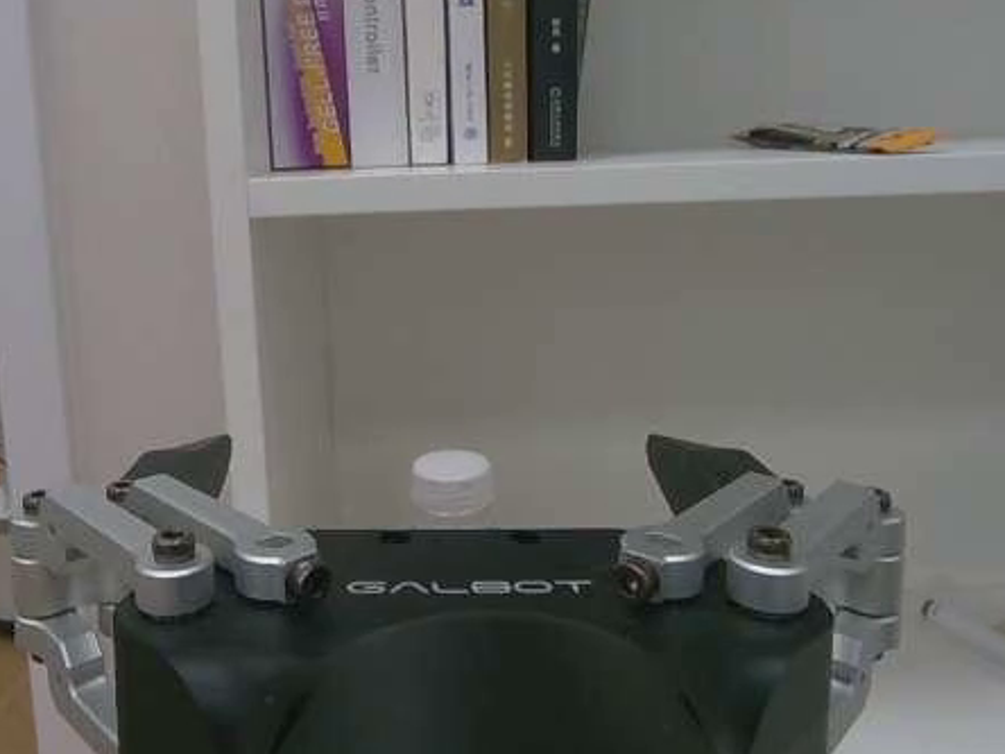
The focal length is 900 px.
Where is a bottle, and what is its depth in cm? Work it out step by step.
Position in the image: (449, 478)
Endpoints: (413, 490), (492, 490)
Size in the image = 492 - 413 = 79 px
Physical size ≈ 3.8 cm
Depth = focal length × physical size / size in the image = 900 × 3.8 / 79 = 43.3 cm
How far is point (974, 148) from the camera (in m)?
0.433
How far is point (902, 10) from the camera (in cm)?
61.8
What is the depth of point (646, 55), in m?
0.633
